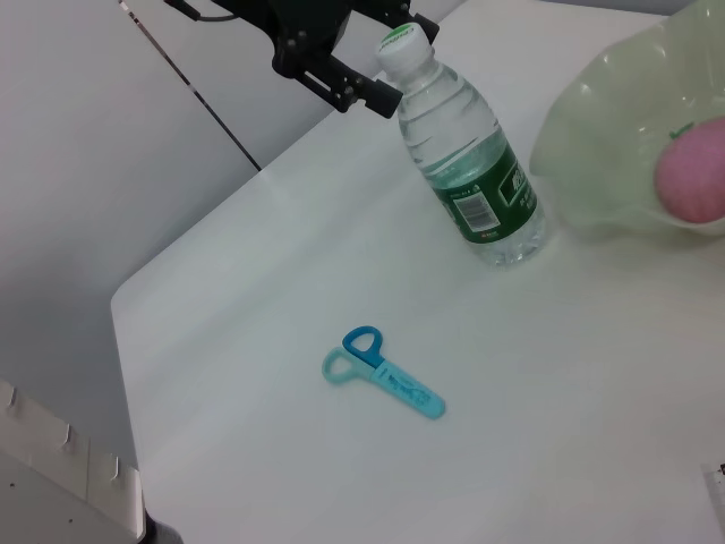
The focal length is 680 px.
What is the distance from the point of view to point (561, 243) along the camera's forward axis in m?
0.48

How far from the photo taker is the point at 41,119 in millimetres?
755

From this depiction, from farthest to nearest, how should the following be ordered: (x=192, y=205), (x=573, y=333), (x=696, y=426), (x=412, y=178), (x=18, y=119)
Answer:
(x=192, y=205)
(x=18, y=119)
(x=412, y=178)
(x=573, y=333)
(x=696, y=426)

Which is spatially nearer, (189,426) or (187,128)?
(189,426)

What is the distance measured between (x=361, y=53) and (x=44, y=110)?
374 millimetres

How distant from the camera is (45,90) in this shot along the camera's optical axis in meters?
0.75

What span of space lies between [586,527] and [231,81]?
66.4 centimetres

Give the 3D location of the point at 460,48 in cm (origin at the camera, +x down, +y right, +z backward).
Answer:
(-25.7, 10.3, -78.5)

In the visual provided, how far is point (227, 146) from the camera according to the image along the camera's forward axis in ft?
2.82

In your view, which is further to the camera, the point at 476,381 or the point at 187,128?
the point at 187,128

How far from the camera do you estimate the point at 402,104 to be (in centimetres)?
43.3

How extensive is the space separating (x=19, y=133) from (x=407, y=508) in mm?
605

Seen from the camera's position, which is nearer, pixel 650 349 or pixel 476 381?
pixel 650 349

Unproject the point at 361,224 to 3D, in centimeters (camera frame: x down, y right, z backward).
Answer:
(-4.6, -0.8, -63.8)

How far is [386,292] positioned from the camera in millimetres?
547

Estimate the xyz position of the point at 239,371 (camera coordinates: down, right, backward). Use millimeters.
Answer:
(82, -111, -582)

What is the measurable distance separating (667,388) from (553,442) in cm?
6.6

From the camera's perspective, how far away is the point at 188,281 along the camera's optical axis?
75.1 centimetres

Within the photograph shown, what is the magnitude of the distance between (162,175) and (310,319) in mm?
362

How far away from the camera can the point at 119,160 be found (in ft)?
2.64

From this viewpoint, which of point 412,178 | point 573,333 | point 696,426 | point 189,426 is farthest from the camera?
point 412,178

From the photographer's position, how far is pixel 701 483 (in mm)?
320

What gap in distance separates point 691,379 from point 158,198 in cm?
66.1
